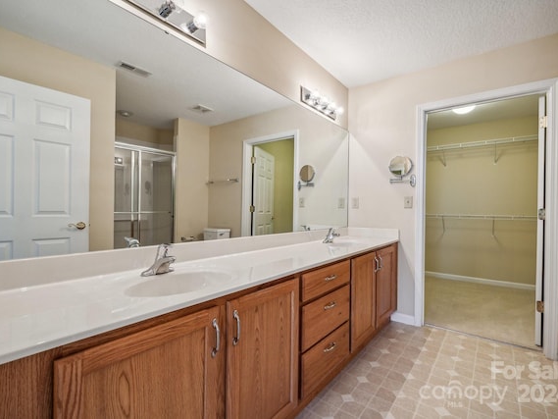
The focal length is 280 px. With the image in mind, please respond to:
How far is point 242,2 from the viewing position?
1.70m

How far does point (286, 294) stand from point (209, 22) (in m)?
1.50

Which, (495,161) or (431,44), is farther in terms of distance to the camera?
(495,161)

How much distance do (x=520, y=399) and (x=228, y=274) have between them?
1.76 m

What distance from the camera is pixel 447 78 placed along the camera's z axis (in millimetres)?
2380

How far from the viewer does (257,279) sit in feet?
3.63

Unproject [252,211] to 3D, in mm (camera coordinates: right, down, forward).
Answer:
(-181, 14, 1891)

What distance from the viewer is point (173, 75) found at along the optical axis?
1.41 meters

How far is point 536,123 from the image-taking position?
11.4 ft

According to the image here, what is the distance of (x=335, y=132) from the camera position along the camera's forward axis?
107 inches

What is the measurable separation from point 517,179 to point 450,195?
0.77 meters

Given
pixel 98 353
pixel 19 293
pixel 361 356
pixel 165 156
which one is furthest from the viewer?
pixel 361 356

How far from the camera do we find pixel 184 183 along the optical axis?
150cm

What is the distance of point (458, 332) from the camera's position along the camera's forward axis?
2.36 meters

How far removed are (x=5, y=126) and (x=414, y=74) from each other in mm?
2851

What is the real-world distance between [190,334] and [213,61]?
55.2 inches

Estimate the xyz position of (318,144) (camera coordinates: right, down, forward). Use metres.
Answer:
(0.36, -0.58, 2.50)

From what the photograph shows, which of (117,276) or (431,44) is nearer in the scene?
(117,276)

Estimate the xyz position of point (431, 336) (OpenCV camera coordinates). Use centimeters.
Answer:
(127, 105, 229)

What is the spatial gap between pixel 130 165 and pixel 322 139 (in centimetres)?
173

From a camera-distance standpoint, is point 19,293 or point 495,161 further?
point 495,161

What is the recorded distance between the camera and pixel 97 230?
1.14 metres

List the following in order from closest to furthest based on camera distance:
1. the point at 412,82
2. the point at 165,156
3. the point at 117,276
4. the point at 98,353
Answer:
the point at 98,353 → the point at 117,276 → the point at 165,156 → the point at 412,82
